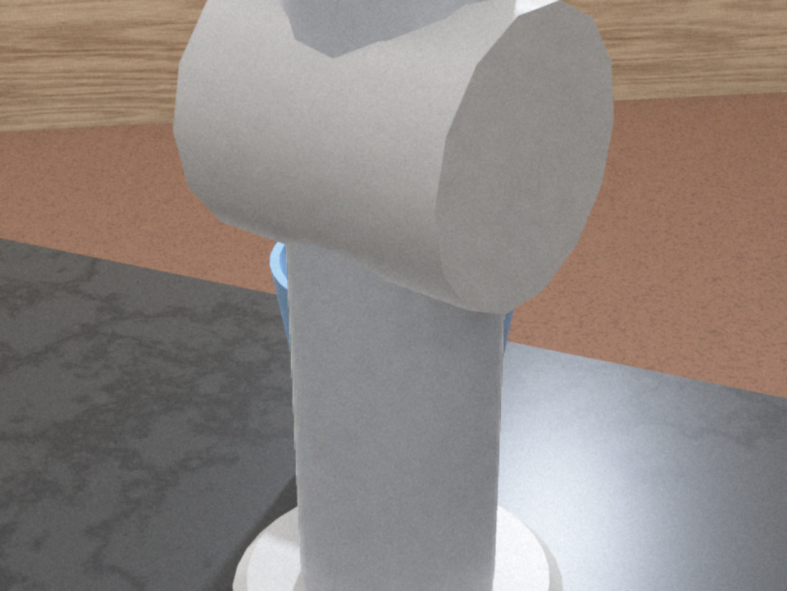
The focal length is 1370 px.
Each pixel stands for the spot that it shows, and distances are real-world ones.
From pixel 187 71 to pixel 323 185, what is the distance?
0.147 feet

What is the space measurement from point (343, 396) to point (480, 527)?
5.6 cm

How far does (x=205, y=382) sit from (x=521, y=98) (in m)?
0.27

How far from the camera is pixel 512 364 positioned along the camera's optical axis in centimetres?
53.6

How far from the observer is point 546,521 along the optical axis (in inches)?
17.57

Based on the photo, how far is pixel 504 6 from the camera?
27.6cm

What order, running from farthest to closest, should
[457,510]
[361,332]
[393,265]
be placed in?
[457,510] → [361,332] → [393,265]

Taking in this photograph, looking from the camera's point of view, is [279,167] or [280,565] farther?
[280,565]

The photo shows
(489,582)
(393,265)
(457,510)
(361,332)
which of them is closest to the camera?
(393,265)

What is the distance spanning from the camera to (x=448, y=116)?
0.26 m

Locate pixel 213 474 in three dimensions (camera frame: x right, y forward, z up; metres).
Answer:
(-0.062, 0.471, -0.061)

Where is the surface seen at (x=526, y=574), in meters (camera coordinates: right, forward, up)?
(0.036, 0.368, -0.075)

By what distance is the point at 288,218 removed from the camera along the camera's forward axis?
0.30 m

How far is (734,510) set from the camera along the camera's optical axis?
451 mm

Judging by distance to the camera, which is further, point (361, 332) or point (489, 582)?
point (489, 582)

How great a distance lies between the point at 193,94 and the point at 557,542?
0.676 feet

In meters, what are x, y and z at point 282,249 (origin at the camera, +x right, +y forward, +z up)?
(-0.037, 0.450, 0.015)

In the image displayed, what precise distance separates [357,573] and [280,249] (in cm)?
14.0

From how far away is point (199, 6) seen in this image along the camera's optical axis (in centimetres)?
316.9

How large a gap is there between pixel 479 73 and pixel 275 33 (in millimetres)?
51

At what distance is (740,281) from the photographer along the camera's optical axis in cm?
252.8

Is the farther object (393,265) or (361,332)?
(361,332)

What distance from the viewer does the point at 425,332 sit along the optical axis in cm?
30.8
